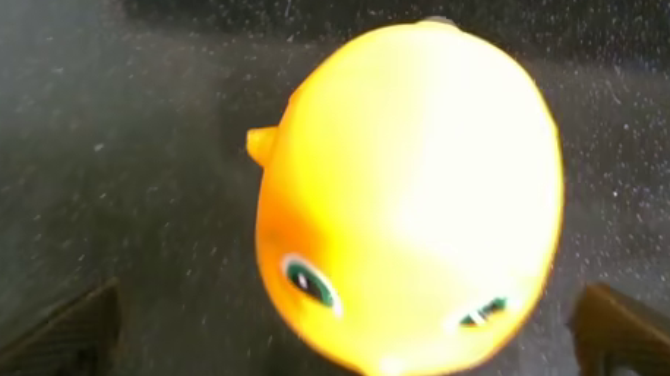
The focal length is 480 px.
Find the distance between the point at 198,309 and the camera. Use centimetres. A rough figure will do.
About 20 cm.

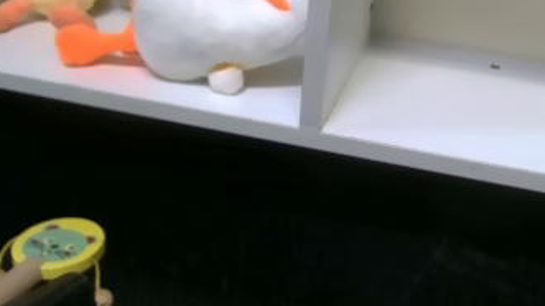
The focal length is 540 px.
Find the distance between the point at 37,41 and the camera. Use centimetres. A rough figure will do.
About 43 cm.

